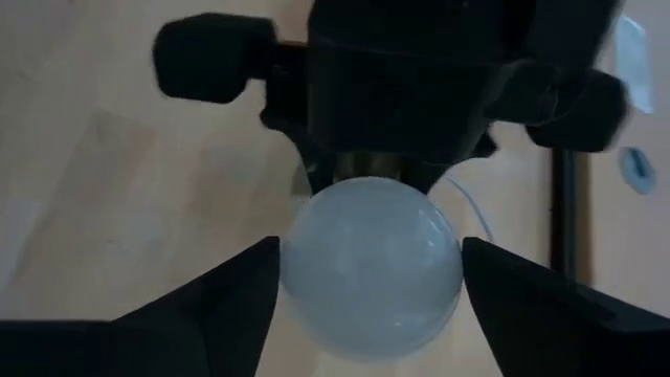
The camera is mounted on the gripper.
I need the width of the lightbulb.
0.056 metres
